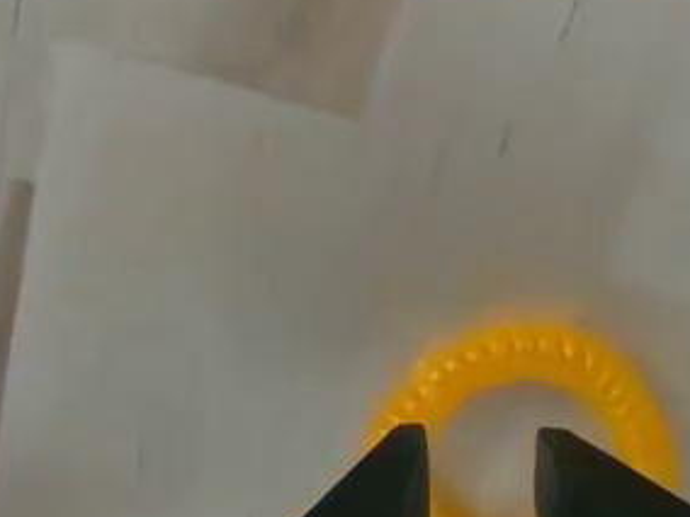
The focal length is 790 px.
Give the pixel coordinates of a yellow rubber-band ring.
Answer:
(596, 382)

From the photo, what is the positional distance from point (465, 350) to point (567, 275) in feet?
0.066

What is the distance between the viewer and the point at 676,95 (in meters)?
0.117

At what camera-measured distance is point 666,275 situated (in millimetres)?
124

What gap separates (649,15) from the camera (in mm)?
114

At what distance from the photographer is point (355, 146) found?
0.118 metres

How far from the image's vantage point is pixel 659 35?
11.5 centimetres

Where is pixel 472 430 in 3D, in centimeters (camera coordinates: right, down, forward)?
(2.1, 2.9, 12.7)

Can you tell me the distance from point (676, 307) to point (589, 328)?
0.049ft

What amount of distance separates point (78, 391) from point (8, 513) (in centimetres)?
2.6

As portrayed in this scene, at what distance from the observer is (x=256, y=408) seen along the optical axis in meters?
0.128

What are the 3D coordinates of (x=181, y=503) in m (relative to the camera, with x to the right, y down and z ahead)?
(-0.028, 0.042, 0.132)

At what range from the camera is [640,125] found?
0.118 metres

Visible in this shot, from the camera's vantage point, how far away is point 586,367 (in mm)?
123
